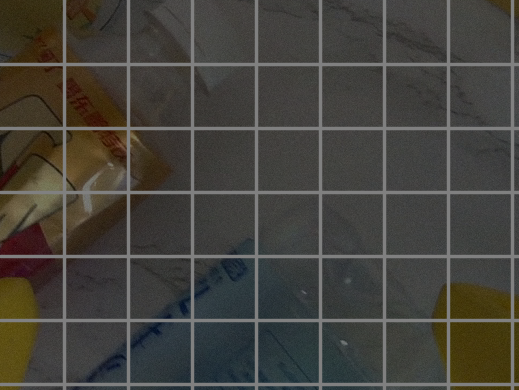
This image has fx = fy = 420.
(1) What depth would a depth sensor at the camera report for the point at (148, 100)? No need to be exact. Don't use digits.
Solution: five inches
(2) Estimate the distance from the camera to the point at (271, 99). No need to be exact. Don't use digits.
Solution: six inches
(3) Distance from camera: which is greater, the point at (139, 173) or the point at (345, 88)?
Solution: the point at (345, 88)
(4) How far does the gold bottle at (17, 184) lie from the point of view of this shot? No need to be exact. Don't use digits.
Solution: four inches
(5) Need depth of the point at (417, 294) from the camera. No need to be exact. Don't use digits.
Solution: six inches
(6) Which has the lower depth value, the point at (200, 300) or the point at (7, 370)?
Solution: the point at (7, 370)
